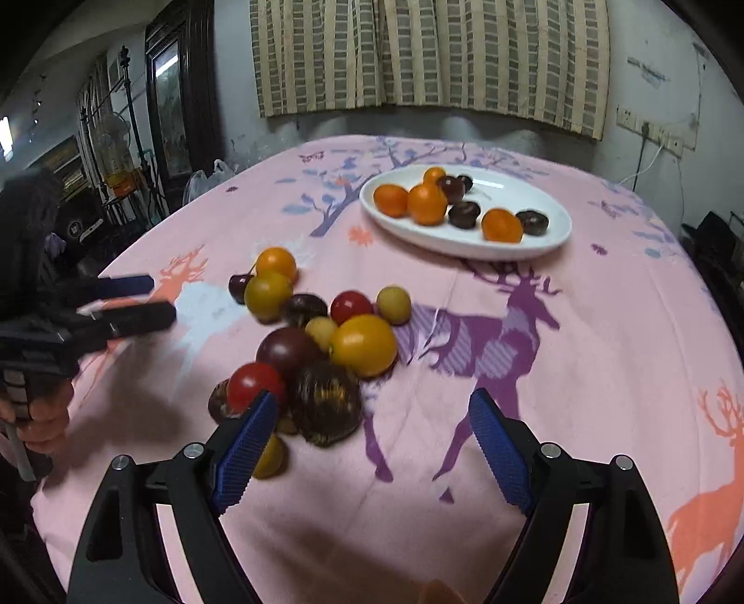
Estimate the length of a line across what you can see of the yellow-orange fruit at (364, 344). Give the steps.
Physical size ≈ 3.9 cm
Edge pixels: (336, 328), (394, 361)
Size in pixels = sqrt((394 - 336)^2 + (361 - 328)^2) = 67 px
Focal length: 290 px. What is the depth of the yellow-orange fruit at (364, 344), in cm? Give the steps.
Depth = focal length * physical size / size in pixels = 290 * 3.9 / 67 = 16.9 cm
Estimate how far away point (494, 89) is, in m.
0.667
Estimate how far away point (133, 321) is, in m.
0.105
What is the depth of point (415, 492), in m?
0.124
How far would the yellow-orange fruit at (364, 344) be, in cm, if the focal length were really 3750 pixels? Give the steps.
Depth = focal length * physical size / size in pixels = 3750 * 3.9 / 67 = 218.3 cm
